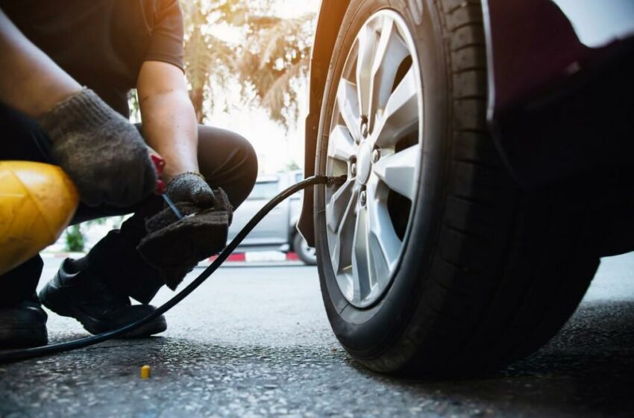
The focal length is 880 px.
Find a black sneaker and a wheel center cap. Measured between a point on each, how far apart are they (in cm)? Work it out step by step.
Black sneaker: pixel (96, 303), depth ≈ 163.1 cm
Wheel center cap: pixel (364, 162), depth ≈ 135.9 cm
Gap across the image ≈ 54.0 cm
Depth gap = 163.1 - 135.9 = 27.2 cm
Total distance = √(gap across the image² + depth gap²) = √(54.0² + 27.2²) = 60.5 cm
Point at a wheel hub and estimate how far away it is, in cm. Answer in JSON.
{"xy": [374, 157], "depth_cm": 133.3}
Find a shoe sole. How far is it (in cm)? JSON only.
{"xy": [91, 322], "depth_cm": 162.1}
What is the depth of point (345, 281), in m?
1.397
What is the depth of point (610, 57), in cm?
96.9
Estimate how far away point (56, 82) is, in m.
1.220
